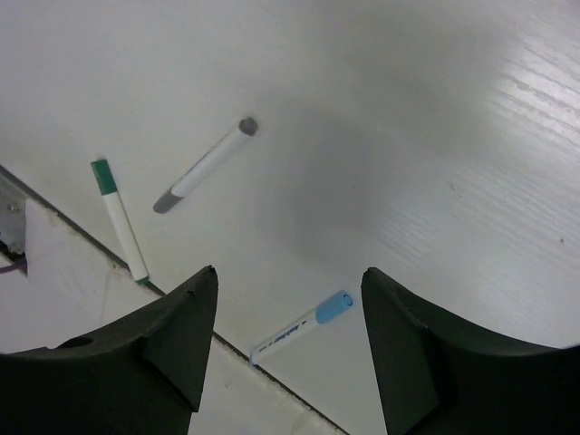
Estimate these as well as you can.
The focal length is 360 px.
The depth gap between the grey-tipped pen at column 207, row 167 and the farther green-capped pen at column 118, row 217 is 6.3 cm.
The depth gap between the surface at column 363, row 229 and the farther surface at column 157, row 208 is 6.3 cm.
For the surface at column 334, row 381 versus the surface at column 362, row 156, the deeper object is the surface at column 334, row 381.
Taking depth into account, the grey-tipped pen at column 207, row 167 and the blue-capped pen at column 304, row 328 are 14.7 cm apart.
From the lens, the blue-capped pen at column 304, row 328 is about 28.5 cm away.
